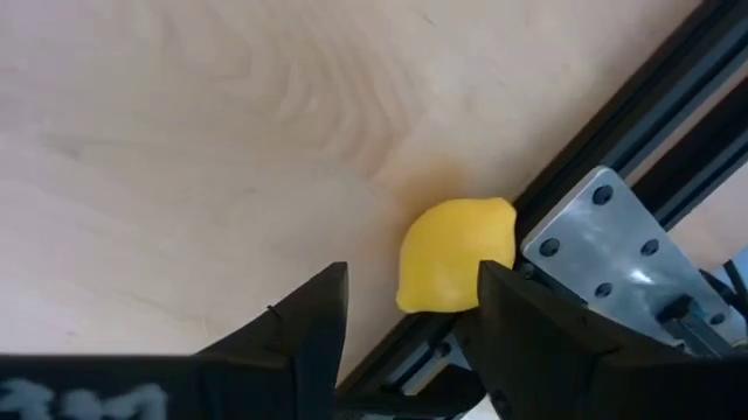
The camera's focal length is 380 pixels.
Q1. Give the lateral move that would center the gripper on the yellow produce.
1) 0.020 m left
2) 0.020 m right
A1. 2

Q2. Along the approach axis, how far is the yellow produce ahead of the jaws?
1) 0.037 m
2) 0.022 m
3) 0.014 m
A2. 1

